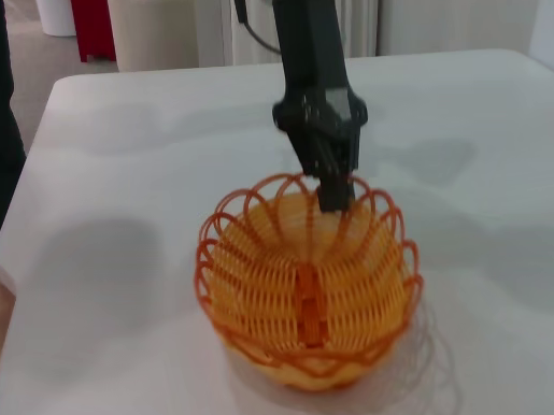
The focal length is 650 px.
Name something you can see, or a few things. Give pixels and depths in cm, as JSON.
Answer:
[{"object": "basket", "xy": [307, 280], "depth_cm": 38.7}]

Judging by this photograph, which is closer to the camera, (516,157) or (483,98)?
(516,157)

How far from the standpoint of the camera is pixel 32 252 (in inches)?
17.51

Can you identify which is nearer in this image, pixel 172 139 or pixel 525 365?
pixel 525 365

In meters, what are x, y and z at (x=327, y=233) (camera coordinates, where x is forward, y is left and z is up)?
(0.414, -0.032, -0.017)

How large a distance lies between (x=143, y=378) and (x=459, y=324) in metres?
0.17

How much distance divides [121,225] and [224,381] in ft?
0.59

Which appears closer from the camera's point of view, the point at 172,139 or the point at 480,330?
the point at 480,330

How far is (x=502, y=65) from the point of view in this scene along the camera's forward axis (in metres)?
0.78

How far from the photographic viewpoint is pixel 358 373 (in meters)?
0.32

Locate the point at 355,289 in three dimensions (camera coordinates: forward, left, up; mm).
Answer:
(378, -46, -48)

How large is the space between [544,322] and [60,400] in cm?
26.1

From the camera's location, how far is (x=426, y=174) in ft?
1.75

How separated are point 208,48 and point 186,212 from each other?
1.64 meters

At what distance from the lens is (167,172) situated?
545 millimetres

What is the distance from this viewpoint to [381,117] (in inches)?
25.37

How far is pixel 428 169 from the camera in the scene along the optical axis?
1.773 ft

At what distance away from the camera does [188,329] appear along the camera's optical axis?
37.0cm
